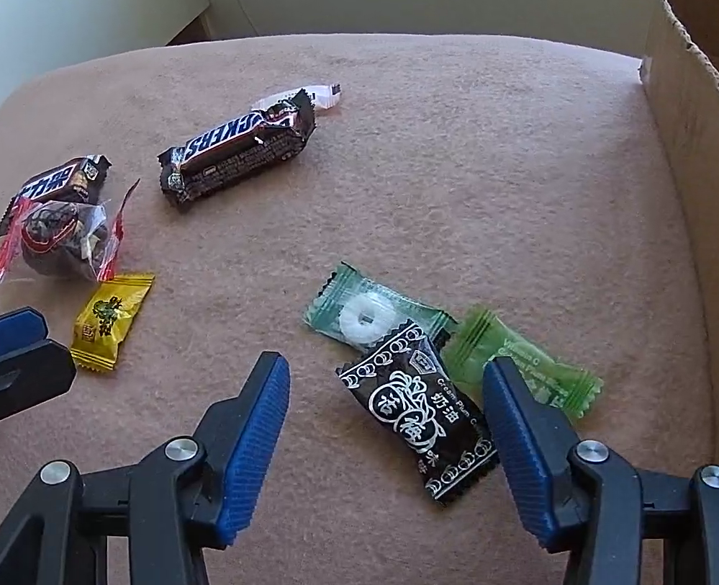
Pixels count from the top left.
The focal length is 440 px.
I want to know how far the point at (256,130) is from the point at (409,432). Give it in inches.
Around 5.4 inches, point to point.
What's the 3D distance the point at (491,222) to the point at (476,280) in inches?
Best guess: 1.0 inches.
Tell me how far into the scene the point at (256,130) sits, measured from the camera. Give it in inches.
Roughly 7.0 inches.
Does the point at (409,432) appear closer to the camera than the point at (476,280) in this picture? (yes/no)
yes
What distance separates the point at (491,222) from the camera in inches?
The depth is 6.1 inches.
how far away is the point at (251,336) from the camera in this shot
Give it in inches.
Its depth is about 6.0 inches.
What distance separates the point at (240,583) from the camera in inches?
4.2 inches, roughly.
